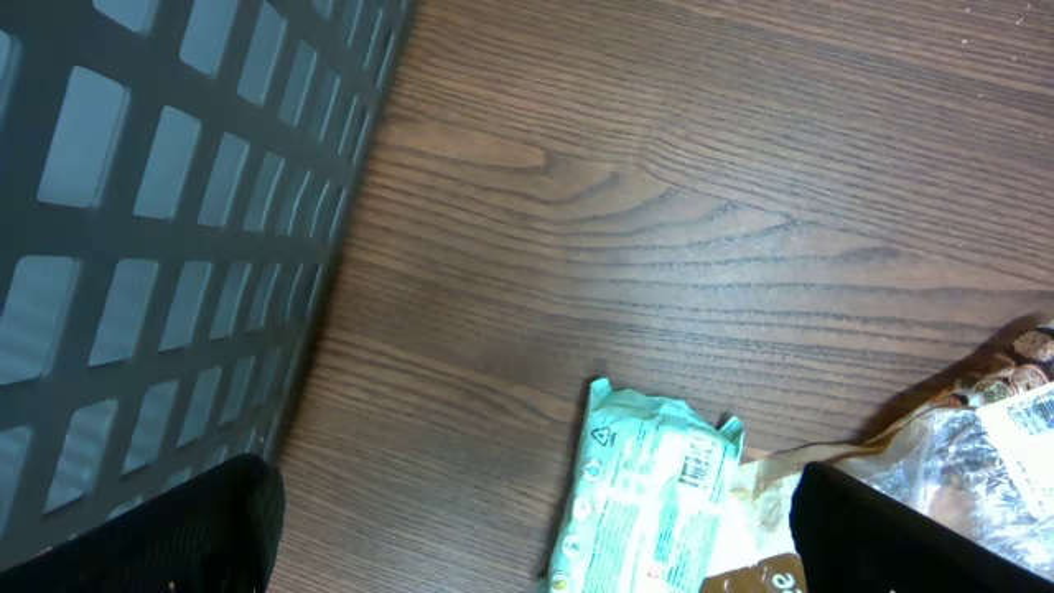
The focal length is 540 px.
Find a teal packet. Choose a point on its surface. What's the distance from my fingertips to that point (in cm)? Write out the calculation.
Where the fingertips would meet: pixel (523, 486), depth ~ 9.5 cm
Teal packet: pixel (656, 463), depth ~ 25.7 cm
Forward = object depth - fingertip depth = 25.7 - 9.5 = 16.2 cm
Right of the fingertips ~ 6.2 cm
Down from the fingertips ~ 4.6 cm
Total distance = sqrt(forward**2 + right**2 + down**2) = sqrt(16.2**2 + 6.2**2 + 4.6**2) = 17.9 cm
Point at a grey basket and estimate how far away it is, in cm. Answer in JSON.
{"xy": [191, 107], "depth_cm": 13.0}
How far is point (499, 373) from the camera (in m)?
0.28
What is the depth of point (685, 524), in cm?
25.6
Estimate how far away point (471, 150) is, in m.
0.28
